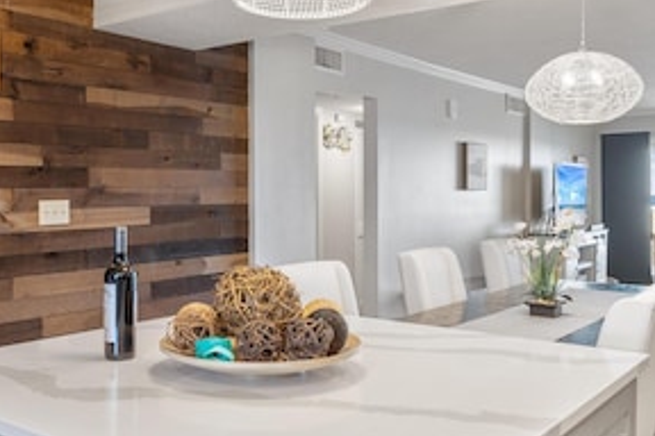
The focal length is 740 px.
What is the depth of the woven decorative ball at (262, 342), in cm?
144.3
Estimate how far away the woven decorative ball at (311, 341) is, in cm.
143.7
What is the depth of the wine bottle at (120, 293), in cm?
161.9
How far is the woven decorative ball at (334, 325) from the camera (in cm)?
151.7
